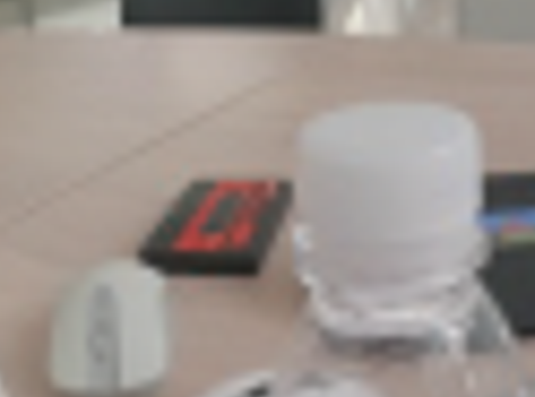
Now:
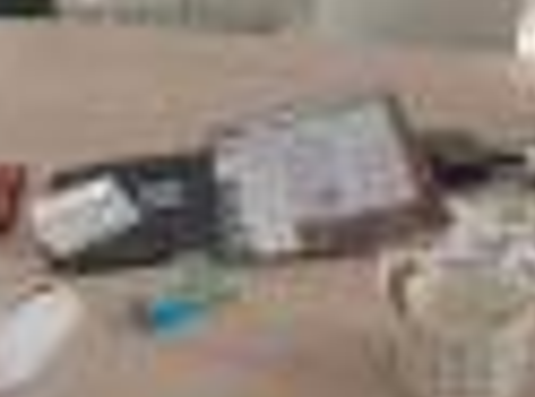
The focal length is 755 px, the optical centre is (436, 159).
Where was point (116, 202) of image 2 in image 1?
hidden
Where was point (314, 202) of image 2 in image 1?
out of view
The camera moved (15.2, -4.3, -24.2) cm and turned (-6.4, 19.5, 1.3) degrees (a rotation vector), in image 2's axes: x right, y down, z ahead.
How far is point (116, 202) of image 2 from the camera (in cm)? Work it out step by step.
In image 1: hidden, so can't triangulate
Depth ≈ 63.6 cm
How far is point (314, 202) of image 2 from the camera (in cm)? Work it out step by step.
In image 1: out of view, so can't triangulate
Depth ≈ 67.7 cm
